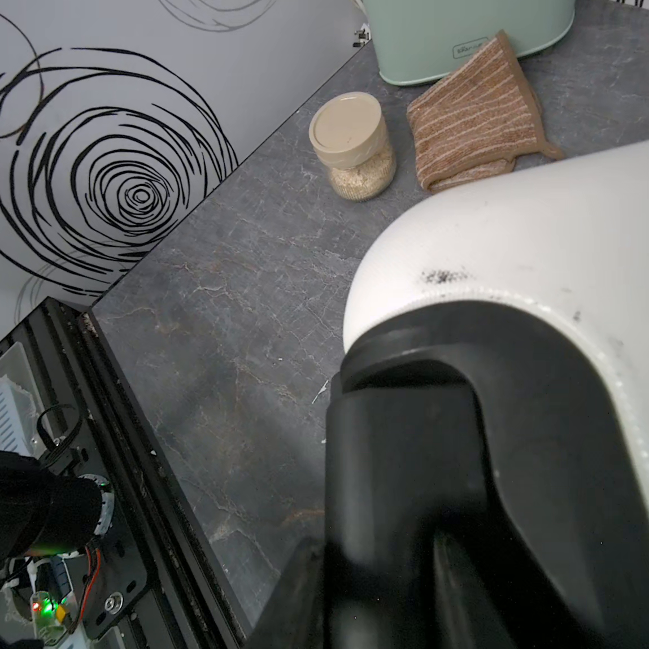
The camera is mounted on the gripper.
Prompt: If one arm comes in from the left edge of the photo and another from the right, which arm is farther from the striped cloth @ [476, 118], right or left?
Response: left

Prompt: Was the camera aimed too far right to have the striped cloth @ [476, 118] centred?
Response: no

